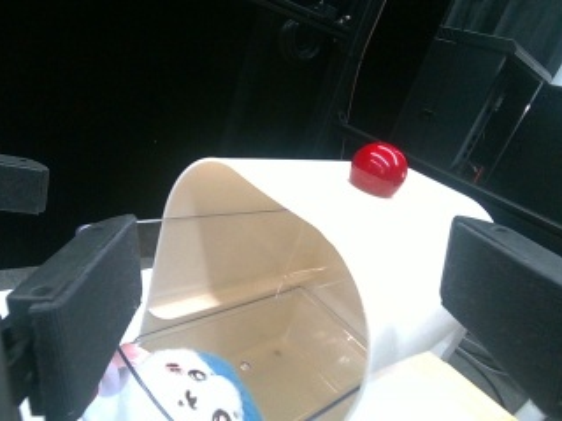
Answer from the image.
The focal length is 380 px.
By my estimate, the point at column 352, row 55 is 133.7 cm from the camera.
From the lens, the point at column 67, row 64 is about 87.2 cm away.
In camera coordinates, the point at column 404, row 20 has a depth of 126.5 cm.
Along the camera's viewing axis, the point at column 366, row 390 is 12.3 cm out.
From the lens, the point at column 83, row 53 is about 88.4 cm away.
The range from the camera to the point at column 378, row 148 is 17.9 cm.
The camera depth at the point at column 287, row 183 is 15.4 cm.
